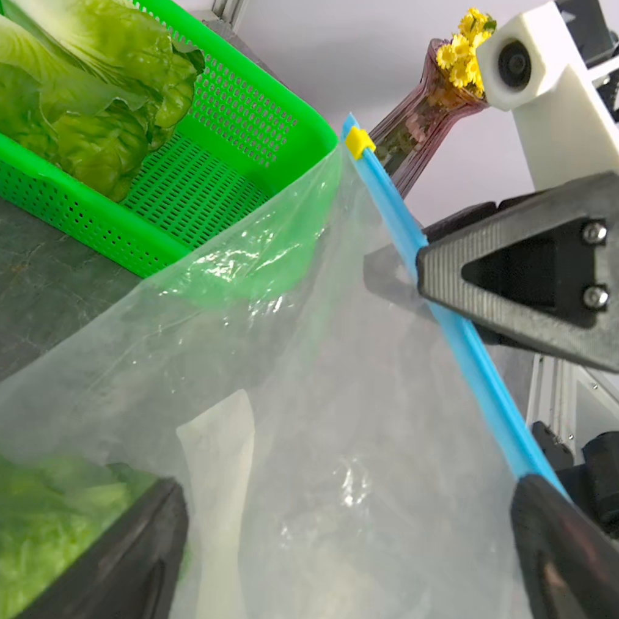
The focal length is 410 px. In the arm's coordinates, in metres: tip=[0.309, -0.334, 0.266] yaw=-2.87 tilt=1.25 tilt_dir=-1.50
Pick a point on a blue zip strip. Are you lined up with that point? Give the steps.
Blue zip strip: pixel (479, 364)
Going straight down, the gripper lands at: (136, 600)
Error right in the image ≈ 0.042 m
Error up in the image ≈ 0.038 m
Image right, in the arm's axes = (cos(yaw), sin(yaw)) = (cos(-2.87), sin(-2.87)) = (-0.963, -0.268)
Image up, in the arm's axes = (-sin(yaw), cos(yaw)) = (0.268, -0.963)
Move = error right × image right + error up × image up = 0.042 × (-0.963, -0.268) + 0.038 × (0.268, -0.963) = (-0.030, -0.048) m
New position = tip + move = (0.309, -0.334) + (-0.030, -0.048) = (0.279, -0.382) m
Length of the move = √((-0.030)² + (-0.048)²) = 0.057 m
Lined up (within 0.02 m)? 0.057 ≥ 0.02, so no
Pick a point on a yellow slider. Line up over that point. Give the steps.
Yellow slider: pixel (356, 142)
Going straight down, the gripper lands at: (136, 600)
Error right in the image ≈ 0.003 m
Error up in the image ≈ 0.130 m
Image right, in the arm's axes = (cos(yaw), sin(yaw)) = (cos(-2.87), sin(-2.87)) = (-0.963, -0.268)
Image up, in the arm's axes = (-sin(yaw), cos(yaw)) = (0.268, -0.963)
Move = error right × image right + error up × image up = 0.003 × (-0.963, -0.268) + 0.130 × (0.268, -0.963) = (0.032, -0.126) m
New position = tip + move = (0.309, -0.334) + (0.032, -0.126) = (0.341, -0.460) m
Length of the move = √(0.032² + (-0.126)²) = 0.130 m
Lined up to begin with (within 0.02 m)? 0.130 ≥ 0.02, so no
